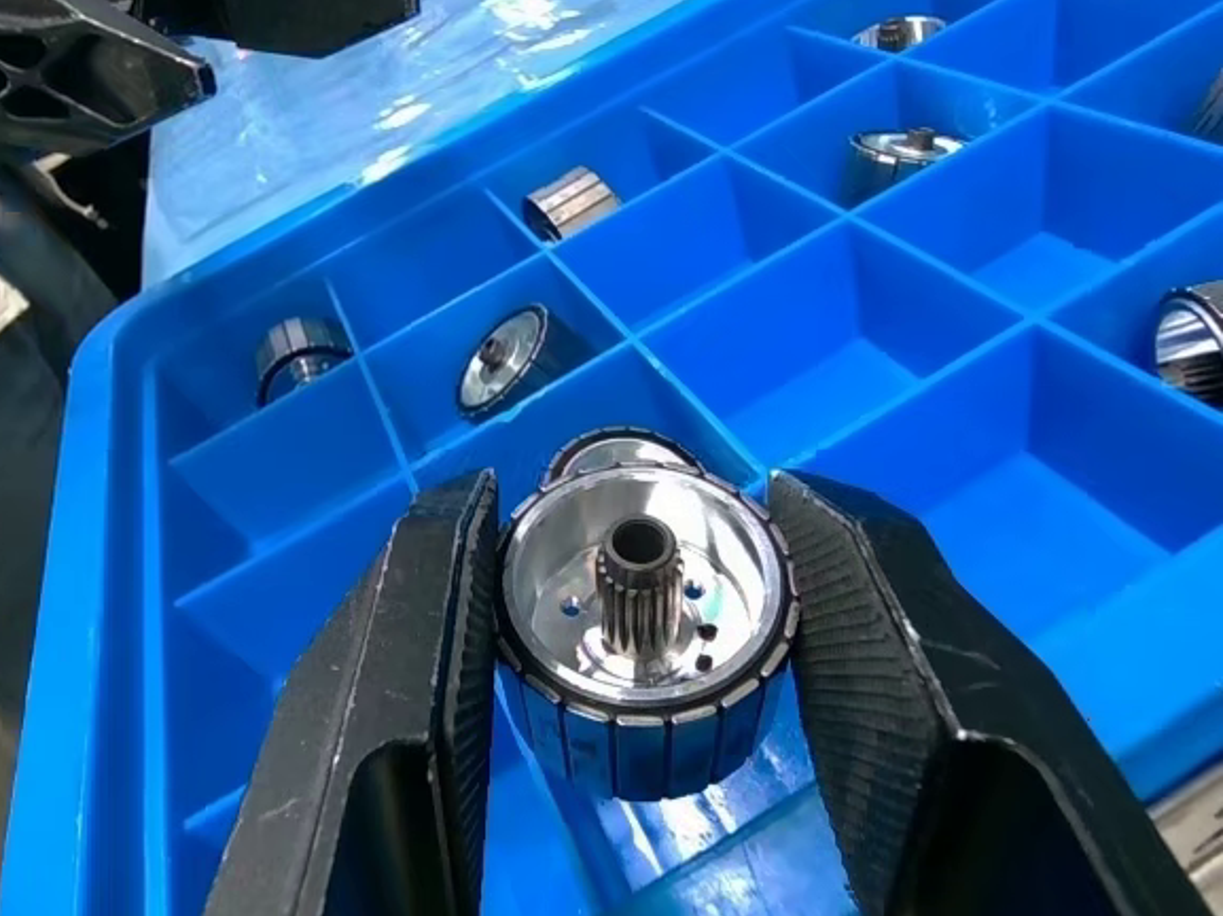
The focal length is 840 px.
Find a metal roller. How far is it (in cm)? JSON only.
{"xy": [647, 615], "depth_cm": 8.2}
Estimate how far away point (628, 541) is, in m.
0.086
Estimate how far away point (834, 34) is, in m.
0.253
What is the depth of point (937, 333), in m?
0.172
